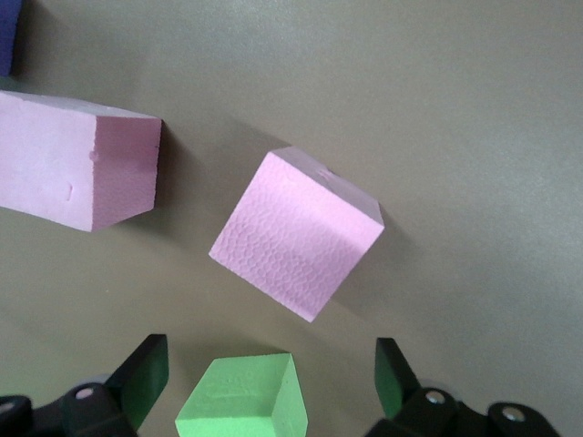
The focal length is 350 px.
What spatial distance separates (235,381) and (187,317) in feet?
0.193

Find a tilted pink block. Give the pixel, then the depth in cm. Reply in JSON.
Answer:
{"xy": [296, 231], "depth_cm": 15.8}

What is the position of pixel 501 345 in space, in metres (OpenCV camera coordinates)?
(0.130, 0.077, 0.219)

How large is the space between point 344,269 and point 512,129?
0.396 ft

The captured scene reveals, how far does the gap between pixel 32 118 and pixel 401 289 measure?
222 mm

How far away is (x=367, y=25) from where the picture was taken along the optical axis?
0.186m

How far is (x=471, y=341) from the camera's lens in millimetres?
222

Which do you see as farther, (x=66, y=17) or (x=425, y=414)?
(x=66, y=17)

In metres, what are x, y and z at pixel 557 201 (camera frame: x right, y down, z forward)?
(0.145, -0.011, 0.192)

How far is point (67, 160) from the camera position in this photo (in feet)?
0.568

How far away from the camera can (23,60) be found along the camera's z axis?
0.742 ft

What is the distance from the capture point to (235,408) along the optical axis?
0.678ft

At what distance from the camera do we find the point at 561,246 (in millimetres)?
198

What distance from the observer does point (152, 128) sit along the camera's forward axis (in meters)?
0.212

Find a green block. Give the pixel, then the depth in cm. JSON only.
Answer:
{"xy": [242, 401], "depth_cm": 21.1}

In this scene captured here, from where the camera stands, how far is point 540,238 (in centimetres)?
19.9

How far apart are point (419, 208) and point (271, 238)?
0.096 meters

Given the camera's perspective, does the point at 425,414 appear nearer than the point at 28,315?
Yes

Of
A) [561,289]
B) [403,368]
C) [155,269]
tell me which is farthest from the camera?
[155,269]
